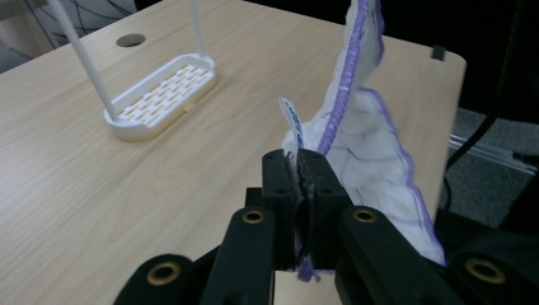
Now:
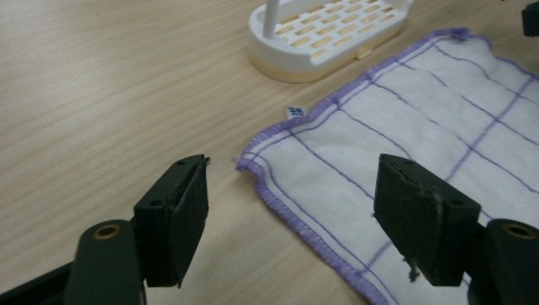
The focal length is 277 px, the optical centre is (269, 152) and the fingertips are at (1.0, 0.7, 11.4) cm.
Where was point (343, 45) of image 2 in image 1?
[171, 107]
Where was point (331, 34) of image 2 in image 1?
[163, 103]
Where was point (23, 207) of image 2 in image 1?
out of view
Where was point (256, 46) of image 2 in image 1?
[111, 127]
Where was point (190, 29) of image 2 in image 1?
[71, 126]
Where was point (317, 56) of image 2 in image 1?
[152, 121]
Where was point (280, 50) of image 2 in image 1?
[123, 126]
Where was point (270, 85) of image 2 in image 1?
[128, 147]
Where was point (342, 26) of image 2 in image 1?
[172, 94]
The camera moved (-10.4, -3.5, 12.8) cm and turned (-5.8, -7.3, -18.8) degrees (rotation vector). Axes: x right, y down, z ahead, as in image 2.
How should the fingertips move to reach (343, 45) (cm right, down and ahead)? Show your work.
In image 1: (171, 107)
Lens distortion: small
Without the rotation = (171, 107) rotated by (5.8, 7.3, 18.8) degrees = (230, 56)
Shift in x = 230 - 343 = -113 px
Pixels from centre = 230 - 269 = -39 px
Depth = (focal length × move right - pixels from centre × move ahead) / shift = (277 × (-10.4) - (-39) × 12.8) / (-113) = (-2880.8 - (-499.2)) / (-113) = -2381.6 / (-113) = 21.1 cm
Right of the camera ≈ 5.7 cm
Down from the camera ≈ -8.3 cm
From the fingertips = (right, down, depth) - fingertips = (5.7, -8.3, 21.1) - (1.0, 0.7, 11.4) = (4.7, -9.0, 9.7) cm
Between the fingers? no
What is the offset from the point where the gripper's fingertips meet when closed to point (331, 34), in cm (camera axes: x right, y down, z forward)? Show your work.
In image 1: (163, 103)
Lens distortion: small
Without the rotation = (163, 103) rotated by (5.8, 7.3, 18.8) degrees = (224, 50)
Shift in x = 224 - 331 = -107 px
Pixels from centre = 224 - 269 = -45 px
Depth = (focal length × move right - pixels from centre × move ahead) / shift = (277 × (-10.4) - (-45) × 12.8) / (-107) = (-2880.8 - (-576)) / (-107) = -2304.8 / (-107) = 21.5 cm
Right of the camera = (x - centre x) × depth / focal length = (331 - 269) × 21.5 / 277 = 4.8 cm
Down from the camera = (y - centre y) × depth / focal length = (34 - 152) × 21.5 / 277 = -9.2 cm
From the fingertips = (right, down, depth) - fingertips = (4.8, -9.2, 21.5) - (1.0, 0.7, 11.4) = (3.8, -9.9, 10.1) cm
Between the fingers? no
